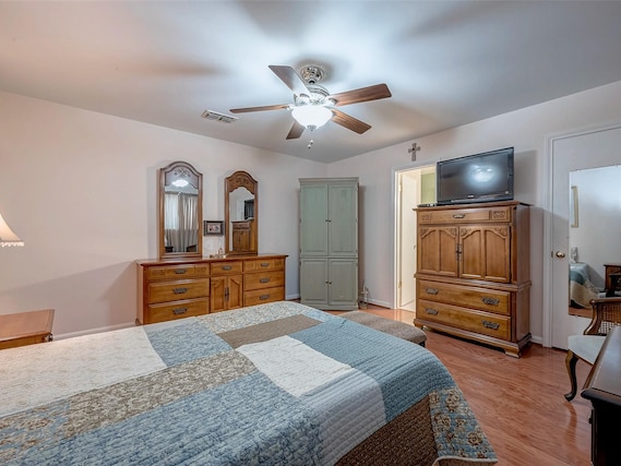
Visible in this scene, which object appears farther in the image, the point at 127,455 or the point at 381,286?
the point at 381,286

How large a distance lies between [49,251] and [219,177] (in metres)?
2.01

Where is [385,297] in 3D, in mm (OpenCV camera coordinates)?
(1199, 1015, 4374)

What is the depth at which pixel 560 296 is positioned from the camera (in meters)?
2.69

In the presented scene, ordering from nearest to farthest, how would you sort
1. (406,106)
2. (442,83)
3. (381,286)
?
(442,83), (406,106), (381,286)

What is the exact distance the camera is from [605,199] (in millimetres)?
2433

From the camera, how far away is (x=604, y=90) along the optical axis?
7.86ft

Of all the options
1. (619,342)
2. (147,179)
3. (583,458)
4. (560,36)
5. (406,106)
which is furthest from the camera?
(147,179)

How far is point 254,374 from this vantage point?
3.48ft

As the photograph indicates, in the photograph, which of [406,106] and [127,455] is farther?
[406,106]

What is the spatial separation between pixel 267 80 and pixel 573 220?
3143 millimetres

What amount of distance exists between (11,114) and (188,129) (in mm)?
1553

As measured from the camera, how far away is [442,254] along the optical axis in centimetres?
315

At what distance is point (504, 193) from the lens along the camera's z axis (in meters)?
2.80

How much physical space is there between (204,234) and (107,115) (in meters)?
1.71

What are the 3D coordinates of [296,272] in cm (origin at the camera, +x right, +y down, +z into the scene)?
(-23, 68, 486)

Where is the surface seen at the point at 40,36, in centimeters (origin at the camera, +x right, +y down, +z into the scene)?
(-177, -129, 193)

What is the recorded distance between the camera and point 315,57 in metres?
2.04

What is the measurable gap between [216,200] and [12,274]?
2.14 metres

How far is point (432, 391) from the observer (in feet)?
3.83

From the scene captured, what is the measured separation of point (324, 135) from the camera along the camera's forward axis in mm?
3756

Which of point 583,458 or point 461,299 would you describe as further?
point 461,299

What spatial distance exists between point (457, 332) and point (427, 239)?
3.52 ft
